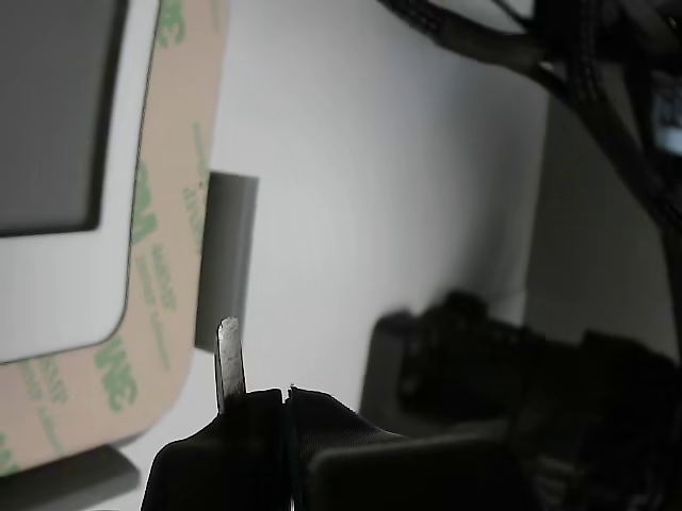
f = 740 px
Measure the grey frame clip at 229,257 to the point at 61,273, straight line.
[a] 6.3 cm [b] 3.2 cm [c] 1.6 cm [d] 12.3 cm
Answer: [a]
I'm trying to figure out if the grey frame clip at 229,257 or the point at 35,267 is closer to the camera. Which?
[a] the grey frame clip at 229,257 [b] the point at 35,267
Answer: [b]
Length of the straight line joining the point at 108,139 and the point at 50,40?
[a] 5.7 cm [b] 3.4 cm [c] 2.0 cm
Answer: [b]
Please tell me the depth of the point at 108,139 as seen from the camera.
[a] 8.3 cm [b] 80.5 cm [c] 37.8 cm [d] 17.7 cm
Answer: [d]
